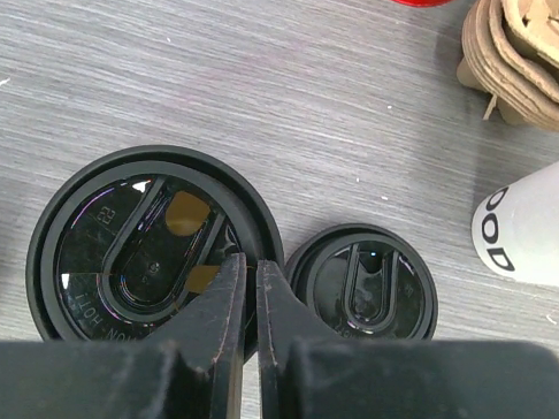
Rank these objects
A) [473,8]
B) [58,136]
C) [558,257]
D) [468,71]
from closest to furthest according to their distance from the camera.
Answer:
1. [558,257]
2. [58,136]
3. [473,8]
4. [468,71]

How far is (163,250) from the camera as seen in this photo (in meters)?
0.15

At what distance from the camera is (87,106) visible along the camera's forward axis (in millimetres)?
272

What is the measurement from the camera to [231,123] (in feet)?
0.95

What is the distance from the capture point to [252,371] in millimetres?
266

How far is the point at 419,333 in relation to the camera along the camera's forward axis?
0.790ft

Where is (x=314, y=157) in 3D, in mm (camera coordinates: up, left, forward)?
(34, -23, 298)

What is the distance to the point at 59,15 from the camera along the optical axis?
27.8 centimetres

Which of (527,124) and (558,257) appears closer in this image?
(558,257)

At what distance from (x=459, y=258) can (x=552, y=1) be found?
7.07 inches

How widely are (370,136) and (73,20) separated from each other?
20.7 cm

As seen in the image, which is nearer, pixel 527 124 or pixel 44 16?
pixel 44 16

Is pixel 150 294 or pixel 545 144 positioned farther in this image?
pixel 545 144

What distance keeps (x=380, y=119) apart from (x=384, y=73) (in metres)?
0.03

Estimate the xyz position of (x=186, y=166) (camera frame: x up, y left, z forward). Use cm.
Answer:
(1.5, 3.2, 15.6)

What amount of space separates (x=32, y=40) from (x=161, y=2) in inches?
3.32

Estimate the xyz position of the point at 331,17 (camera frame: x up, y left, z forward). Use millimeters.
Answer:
(134, -36, 318)

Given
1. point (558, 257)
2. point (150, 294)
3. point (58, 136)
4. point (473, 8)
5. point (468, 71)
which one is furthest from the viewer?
point (468, 71)

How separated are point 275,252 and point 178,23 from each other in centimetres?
21.0

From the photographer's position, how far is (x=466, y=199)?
31.6 cm

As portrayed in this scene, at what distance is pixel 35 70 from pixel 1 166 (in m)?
0.06

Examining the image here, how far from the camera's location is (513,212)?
267 millimetres

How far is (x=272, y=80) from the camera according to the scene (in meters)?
0.30
